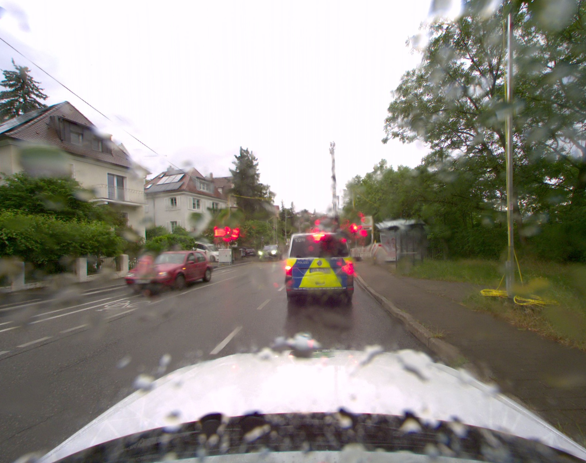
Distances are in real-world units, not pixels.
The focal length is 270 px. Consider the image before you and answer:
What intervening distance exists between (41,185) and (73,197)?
1.27m

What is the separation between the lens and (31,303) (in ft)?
25.7

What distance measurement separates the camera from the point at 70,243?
11.9m

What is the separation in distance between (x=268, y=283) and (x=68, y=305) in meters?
6.46

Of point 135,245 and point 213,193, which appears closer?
point 135,245

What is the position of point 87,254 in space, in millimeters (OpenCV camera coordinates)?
(-9428, 1076, 13128)

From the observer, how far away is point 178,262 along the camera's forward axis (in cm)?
1087

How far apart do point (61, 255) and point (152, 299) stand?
6454 mm

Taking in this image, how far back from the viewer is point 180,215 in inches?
1399

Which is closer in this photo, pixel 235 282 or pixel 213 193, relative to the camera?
pixel 235 282

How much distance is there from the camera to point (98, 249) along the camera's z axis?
43.1 ft

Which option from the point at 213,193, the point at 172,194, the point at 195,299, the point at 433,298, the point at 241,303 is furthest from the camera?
the point at 213,193

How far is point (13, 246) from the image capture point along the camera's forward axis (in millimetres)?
9825

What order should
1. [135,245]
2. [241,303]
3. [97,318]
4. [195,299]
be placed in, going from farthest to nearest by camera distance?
[135,245], [195,299], [241,303], [97,318]

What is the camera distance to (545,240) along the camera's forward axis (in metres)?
10.7

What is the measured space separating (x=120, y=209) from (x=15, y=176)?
353 inches

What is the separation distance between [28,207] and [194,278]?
9.72 meters

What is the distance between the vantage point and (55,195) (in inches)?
592

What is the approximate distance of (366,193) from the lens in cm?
3119

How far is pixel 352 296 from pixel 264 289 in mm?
3875

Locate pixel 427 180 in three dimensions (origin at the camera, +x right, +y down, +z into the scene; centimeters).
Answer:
(742, -273, 1476)

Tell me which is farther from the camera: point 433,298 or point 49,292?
point 49,292

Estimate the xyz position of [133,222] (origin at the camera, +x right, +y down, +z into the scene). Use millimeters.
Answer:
(-13612, -683, 24338)
